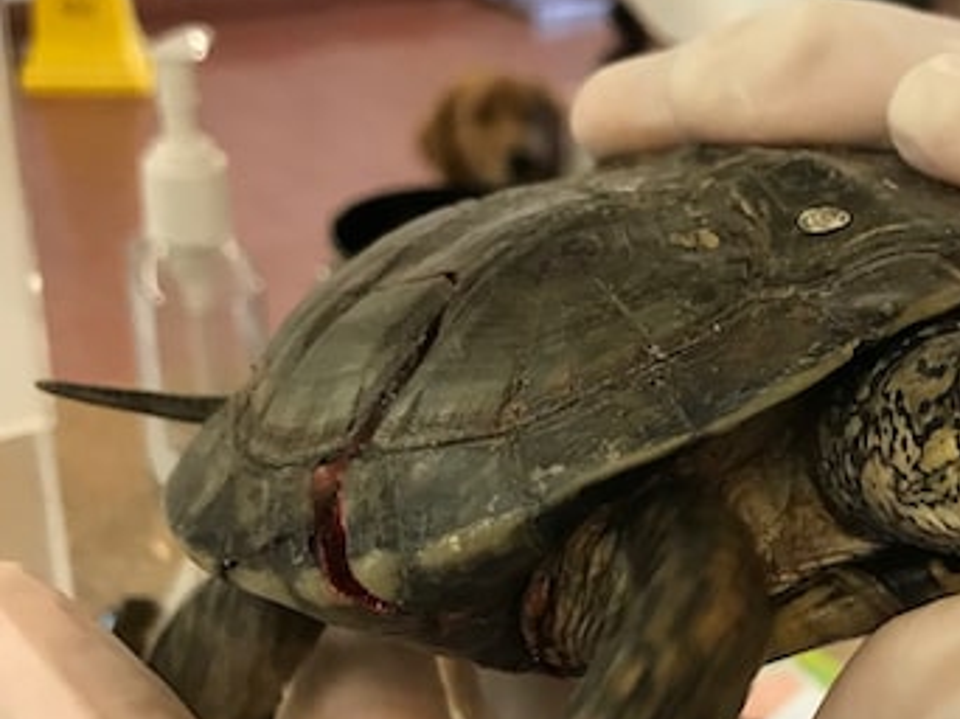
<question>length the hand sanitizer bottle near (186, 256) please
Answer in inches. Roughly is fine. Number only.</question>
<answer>7</answer>
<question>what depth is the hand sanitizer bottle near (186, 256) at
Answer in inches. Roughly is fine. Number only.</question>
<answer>44</answer>
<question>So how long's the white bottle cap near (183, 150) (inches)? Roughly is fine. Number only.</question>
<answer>3</answer>
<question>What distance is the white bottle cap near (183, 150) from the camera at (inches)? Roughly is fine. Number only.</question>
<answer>43</answer>
